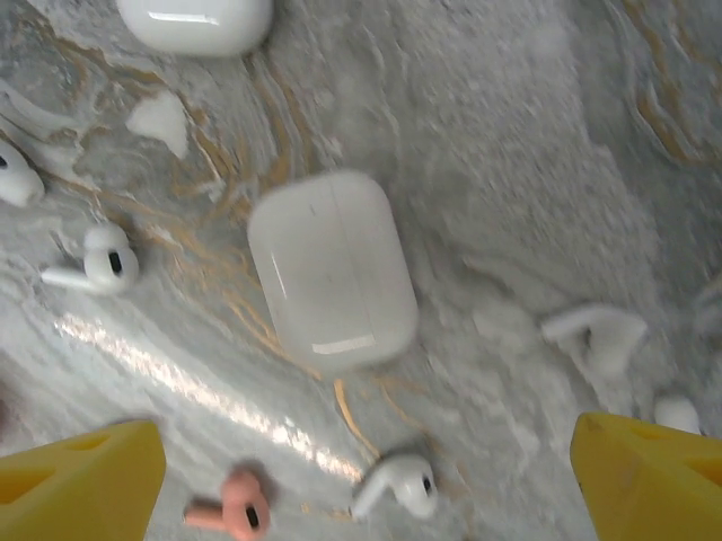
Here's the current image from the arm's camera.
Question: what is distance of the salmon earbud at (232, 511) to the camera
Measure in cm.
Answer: 14.8 cm

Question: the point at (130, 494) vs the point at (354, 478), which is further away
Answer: the point at (354, 478)

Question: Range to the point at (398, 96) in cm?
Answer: 14.1 cm

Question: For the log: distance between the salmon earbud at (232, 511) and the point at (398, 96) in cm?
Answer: 14.9 cm

